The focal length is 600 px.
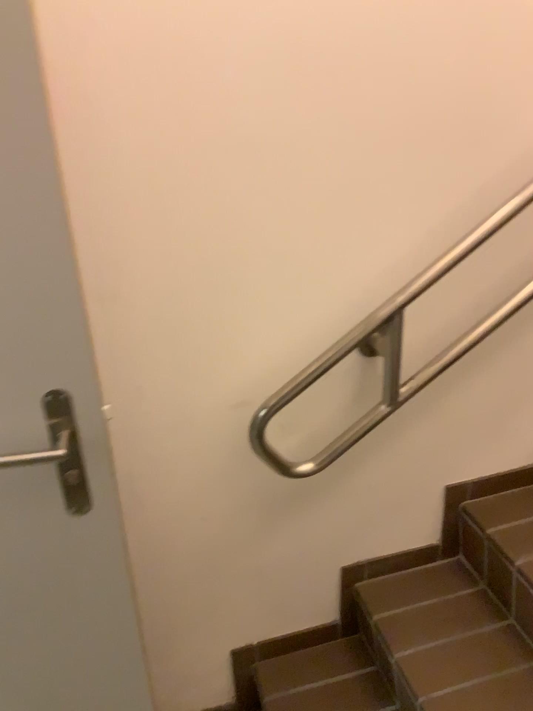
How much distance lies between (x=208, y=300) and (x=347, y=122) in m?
0.39

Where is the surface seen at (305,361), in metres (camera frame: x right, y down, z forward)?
(0.08, 0.03, 1.19)

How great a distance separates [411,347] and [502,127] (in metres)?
0.45

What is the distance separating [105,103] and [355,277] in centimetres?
54

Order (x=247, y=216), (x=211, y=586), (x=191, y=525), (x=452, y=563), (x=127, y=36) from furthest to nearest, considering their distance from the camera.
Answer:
(x=452, y=563)
(x=211, y=586)
(x=191, y=525)
(x=247, y=216)
(x=127, y=36)

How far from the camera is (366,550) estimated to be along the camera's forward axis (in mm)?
1452

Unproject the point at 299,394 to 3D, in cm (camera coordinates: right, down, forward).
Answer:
(7, 10, 122)

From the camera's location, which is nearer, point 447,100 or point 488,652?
point 447,100

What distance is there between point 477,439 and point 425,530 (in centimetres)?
27

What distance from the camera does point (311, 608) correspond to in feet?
4.84

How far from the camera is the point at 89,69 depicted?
2.92 ft

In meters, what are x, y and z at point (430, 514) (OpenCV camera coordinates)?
(0.41, 0.41, 1.47)

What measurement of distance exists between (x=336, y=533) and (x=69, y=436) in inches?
28.7

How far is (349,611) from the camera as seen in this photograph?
144cm

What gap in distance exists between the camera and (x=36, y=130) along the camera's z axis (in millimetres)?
743

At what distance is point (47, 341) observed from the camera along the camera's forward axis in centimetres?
86

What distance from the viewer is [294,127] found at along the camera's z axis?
3.31ft

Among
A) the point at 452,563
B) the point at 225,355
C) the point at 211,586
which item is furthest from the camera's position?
the point at 452,563

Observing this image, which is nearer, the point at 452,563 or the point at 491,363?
the point at 491,363

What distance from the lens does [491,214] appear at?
1.11 meters

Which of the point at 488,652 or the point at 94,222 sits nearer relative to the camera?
the point at 94,222

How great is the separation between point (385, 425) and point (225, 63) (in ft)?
2.61

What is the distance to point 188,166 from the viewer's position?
0.98 metres
